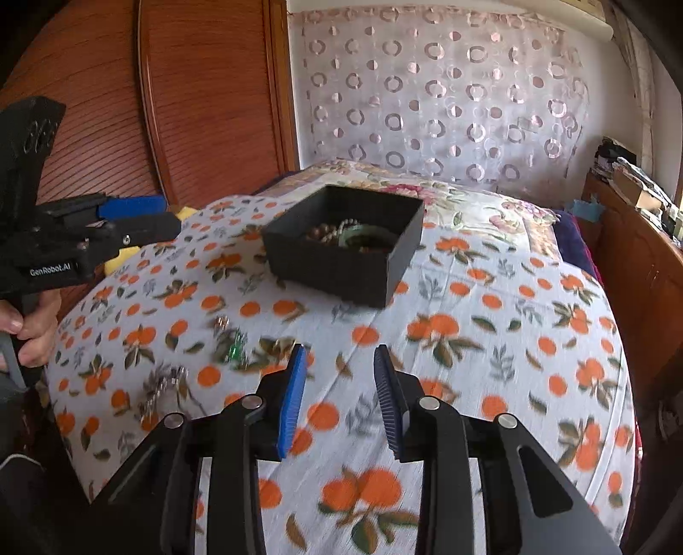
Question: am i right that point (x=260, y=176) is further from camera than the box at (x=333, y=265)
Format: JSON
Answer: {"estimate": true}

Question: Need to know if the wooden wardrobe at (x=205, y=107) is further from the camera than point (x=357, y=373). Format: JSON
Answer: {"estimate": true}

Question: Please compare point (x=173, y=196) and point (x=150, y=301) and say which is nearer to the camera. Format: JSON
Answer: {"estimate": "point (x=150, y=301)"}

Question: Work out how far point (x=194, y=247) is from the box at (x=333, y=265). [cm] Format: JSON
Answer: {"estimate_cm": 24.2}

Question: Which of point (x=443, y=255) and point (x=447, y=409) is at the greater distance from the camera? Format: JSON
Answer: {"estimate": "point (x=443, y=255)"}

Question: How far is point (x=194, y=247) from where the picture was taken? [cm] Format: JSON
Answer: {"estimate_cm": 33.8}

